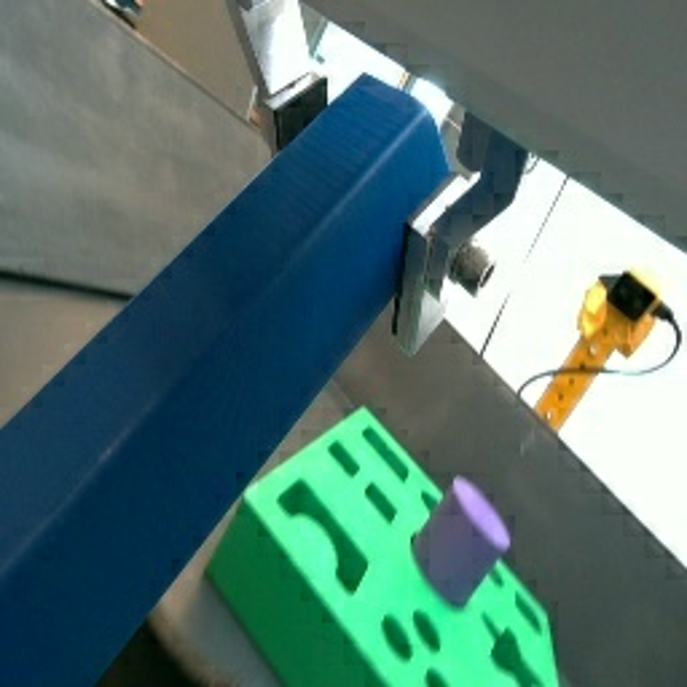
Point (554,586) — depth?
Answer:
Point (554,586) sits about 46.4 centimeters away.
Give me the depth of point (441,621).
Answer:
I'd estimate 27.8 centimeters.
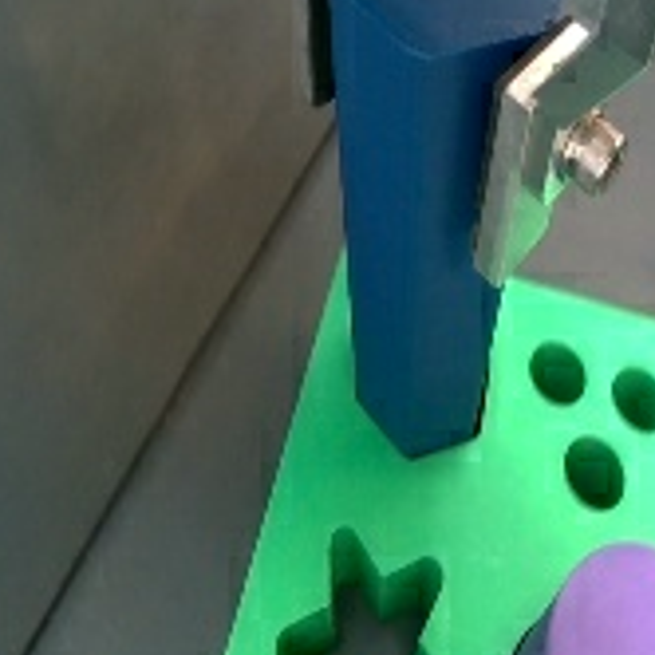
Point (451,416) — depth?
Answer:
Point (451,416) sits about 21.0 centimeters away.
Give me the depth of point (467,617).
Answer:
I'd estimate 19.8 centimeters.
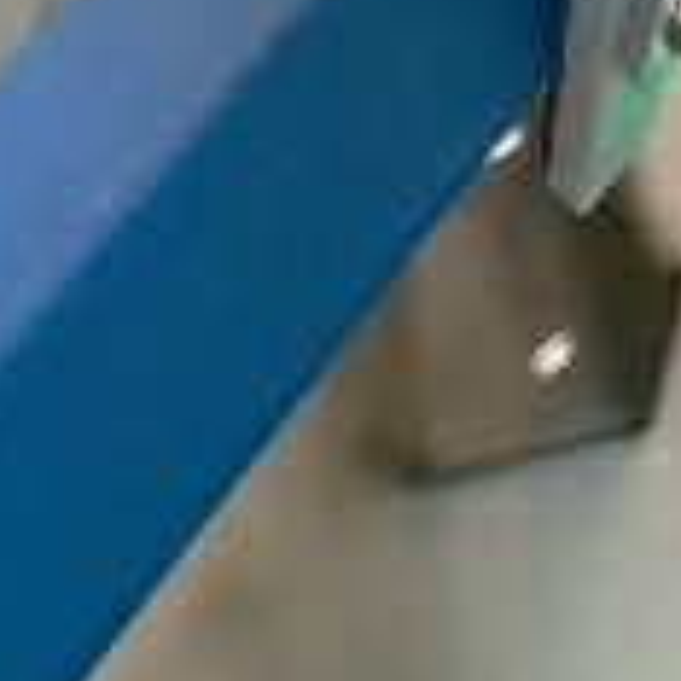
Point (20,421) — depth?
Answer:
Point (20,421) sits about 9.4 centimeters away.
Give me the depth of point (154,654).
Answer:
I'd estimate 30.5 centimeters.
